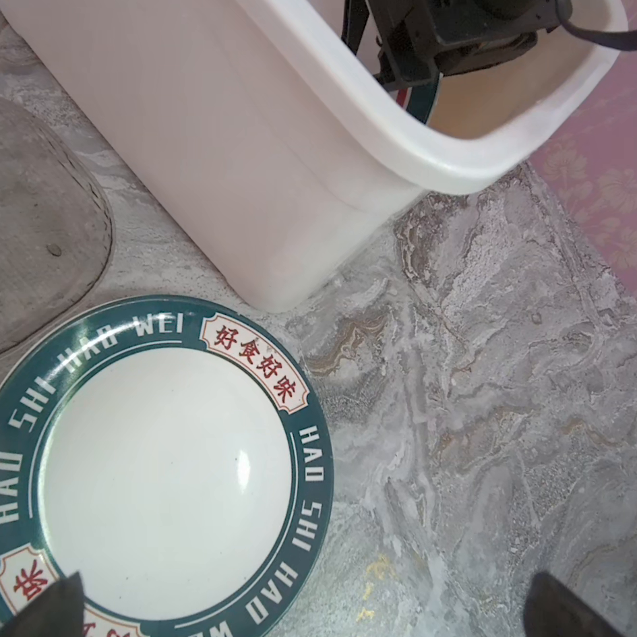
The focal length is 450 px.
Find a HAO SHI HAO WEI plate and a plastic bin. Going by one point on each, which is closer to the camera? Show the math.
HAO SHI HAO WEI plate: pixel (149, 464), depth ≈ 24.4 cm
Plastic bin: pixel (203, 65), depth ≈ 18.6 cm
Compare the depths: 18.6 < 24.4
Closer to the camera: plastic bin
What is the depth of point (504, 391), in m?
0.372
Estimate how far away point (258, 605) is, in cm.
23.5
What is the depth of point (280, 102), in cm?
16.8
